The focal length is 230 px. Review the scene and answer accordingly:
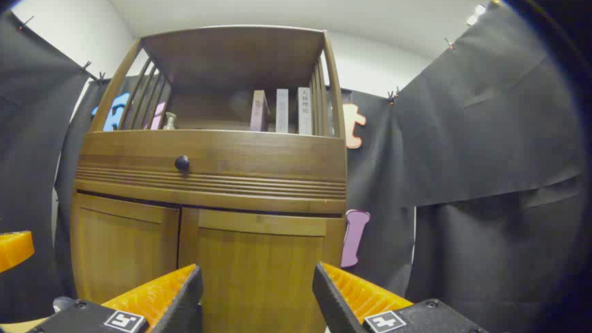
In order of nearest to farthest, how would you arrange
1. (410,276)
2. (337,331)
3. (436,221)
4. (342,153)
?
(337,331), (342,153), (436,221), (410,276)

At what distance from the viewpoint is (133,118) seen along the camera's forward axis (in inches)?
21.54

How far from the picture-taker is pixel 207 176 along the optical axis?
1.174 ft

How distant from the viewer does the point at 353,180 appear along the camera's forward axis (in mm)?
1148

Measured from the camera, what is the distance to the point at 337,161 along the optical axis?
1.316 feet

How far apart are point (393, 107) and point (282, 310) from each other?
1.437m

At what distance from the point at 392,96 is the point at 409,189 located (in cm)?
76.4

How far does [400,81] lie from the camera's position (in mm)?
1486

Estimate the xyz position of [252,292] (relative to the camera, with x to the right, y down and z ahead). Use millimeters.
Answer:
(-67, 245, 314)

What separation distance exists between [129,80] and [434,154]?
5.879 ft

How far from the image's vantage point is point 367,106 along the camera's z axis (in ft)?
4.386

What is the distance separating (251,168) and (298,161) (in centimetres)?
8.5

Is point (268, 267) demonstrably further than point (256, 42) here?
No

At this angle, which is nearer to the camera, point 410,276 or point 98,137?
point 98,137

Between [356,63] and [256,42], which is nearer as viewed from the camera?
[256,42]

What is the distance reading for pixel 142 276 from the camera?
11.07 inches

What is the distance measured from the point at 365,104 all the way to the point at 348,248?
3.243ft

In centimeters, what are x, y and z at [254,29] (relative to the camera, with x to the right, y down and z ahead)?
(-11.3, -54.2, 60.9)

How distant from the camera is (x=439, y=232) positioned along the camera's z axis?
0.772 metres

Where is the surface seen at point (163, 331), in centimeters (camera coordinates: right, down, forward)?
(-5.0, 7.7, 5.3)

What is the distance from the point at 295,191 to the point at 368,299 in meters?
0.283

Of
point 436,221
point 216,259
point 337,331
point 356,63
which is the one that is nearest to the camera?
point 337,331

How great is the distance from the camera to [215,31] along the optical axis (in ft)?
1.958
